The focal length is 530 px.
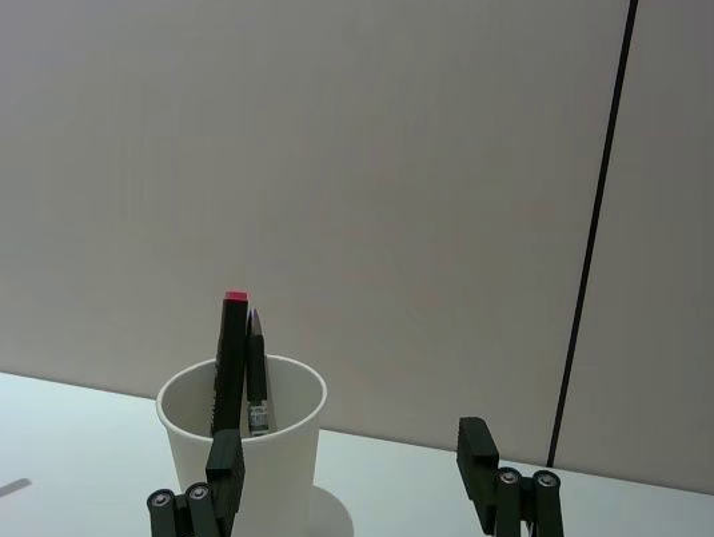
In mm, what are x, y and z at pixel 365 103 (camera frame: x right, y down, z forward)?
(5, -109, 352)

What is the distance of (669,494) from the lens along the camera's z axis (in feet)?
1.229

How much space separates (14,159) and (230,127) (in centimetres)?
20.3

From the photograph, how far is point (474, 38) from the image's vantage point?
1.067 feet

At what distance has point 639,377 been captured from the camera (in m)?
0.364

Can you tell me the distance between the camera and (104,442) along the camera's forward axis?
411 mm

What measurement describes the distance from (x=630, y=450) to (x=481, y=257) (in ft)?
0.595

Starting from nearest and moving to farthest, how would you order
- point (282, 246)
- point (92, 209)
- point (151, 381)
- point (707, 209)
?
point (707, 209), point (282, 246), point (92, 209), point (151, 381)

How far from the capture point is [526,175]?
0.343 m

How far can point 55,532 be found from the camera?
1.067 ft

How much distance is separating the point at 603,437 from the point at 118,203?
415 millimetres

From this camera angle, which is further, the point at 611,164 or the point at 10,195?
the point at 10,195

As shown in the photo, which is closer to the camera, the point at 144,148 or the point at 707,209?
the point at 707,209

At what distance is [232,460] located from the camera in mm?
146

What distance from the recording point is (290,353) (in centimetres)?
42.8

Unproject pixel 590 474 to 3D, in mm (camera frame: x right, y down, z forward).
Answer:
(176, 156, 396)

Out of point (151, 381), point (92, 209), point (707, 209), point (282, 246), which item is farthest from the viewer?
point (151, 381)

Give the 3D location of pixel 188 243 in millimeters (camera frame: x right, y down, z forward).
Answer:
(-135, -20, 417)

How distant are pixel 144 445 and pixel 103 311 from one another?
127 millimetres

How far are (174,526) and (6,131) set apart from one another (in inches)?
16.60

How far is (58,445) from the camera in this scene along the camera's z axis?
1.328 feet

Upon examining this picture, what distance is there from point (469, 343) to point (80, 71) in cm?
35.5

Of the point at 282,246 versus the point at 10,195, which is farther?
the point at 10,195
